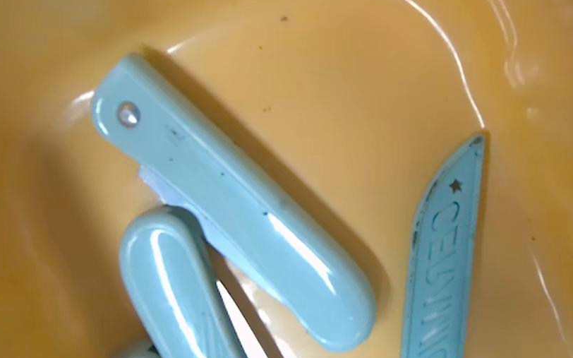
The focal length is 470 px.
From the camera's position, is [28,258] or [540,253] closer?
[540,253]

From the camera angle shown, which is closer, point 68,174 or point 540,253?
point 540,253

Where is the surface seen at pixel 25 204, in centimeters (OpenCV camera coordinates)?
(-6.8, 0.6, 15.4)

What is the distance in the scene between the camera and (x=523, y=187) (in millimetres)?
130

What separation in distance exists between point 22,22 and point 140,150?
1.47 inches

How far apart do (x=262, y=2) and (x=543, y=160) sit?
0.301 feet

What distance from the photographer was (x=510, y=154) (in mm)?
130

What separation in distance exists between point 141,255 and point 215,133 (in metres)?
0.037

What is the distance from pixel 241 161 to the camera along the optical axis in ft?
0.457

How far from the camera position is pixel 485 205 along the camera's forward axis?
0.442ft

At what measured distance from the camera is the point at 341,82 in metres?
0.140

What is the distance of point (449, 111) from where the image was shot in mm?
134

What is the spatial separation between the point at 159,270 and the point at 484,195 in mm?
94

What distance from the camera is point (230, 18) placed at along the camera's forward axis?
143mm

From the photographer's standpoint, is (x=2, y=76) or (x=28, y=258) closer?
(x=2, y=76)

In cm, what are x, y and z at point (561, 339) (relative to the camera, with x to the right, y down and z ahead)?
(8.6, 4.8, 13.5)

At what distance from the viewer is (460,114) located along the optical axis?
0.439ft

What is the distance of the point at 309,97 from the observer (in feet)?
0.466

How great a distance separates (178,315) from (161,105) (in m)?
0.054

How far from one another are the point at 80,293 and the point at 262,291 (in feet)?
0.167

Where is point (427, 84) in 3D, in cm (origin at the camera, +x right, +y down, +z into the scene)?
(4.2, -2.6, 13.5)
